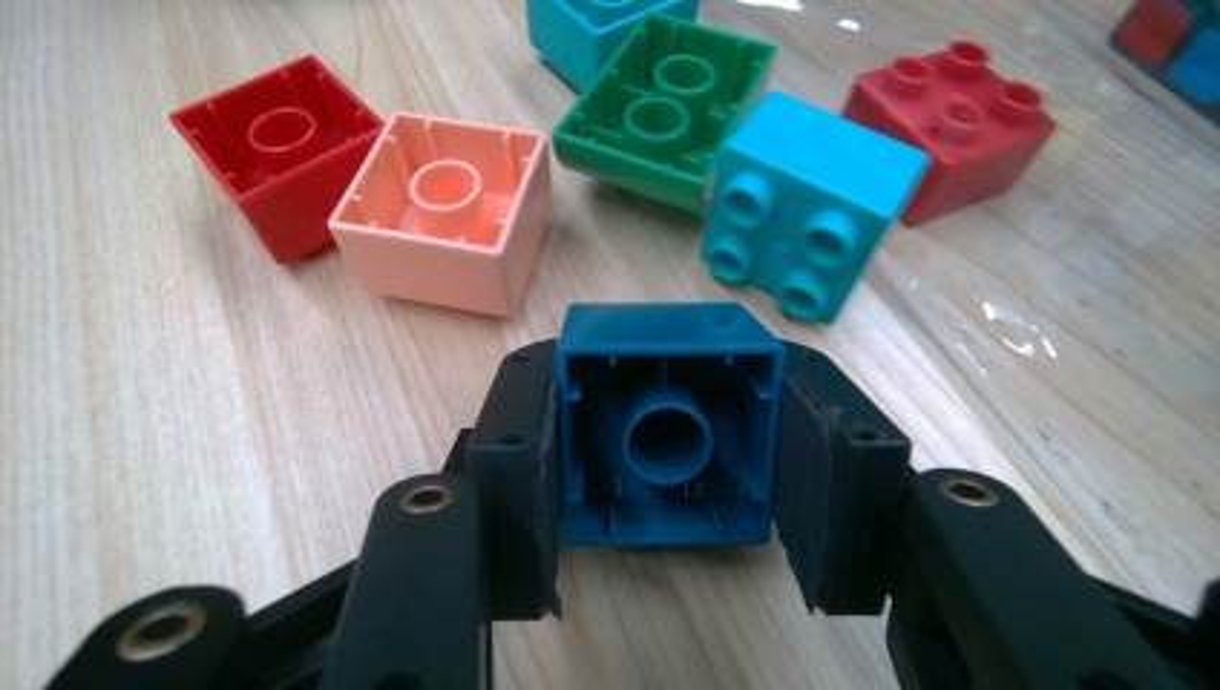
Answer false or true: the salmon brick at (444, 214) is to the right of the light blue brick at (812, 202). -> false
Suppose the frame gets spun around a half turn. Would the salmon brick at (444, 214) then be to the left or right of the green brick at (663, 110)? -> right
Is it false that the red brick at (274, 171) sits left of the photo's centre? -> no
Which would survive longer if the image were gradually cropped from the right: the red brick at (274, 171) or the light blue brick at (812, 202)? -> the red brick
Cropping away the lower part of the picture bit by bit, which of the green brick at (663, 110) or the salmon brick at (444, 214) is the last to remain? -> the green brick
